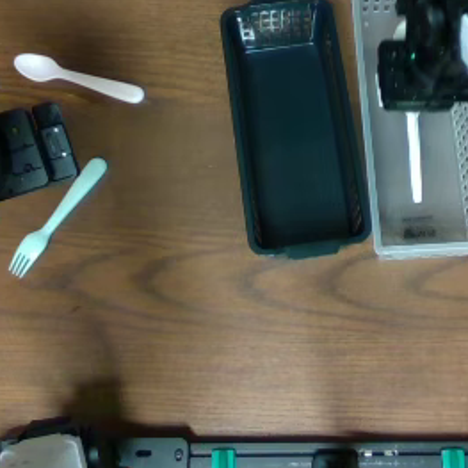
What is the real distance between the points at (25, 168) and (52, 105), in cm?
5.9
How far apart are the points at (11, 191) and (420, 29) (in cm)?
35.1
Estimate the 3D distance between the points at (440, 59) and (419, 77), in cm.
5.8
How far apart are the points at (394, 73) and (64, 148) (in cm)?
32.5
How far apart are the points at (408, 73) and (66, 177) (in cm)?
33.6
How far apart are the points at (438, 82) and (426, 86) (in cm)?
1.9
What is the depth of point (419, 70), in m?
0.760
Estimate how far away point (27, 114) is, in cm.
63.9
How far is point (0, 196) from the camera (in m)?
0.640
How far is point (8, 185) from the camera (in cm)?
64.0
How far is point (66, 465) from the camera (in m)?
0.651
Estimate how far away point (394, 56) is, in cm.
80.4
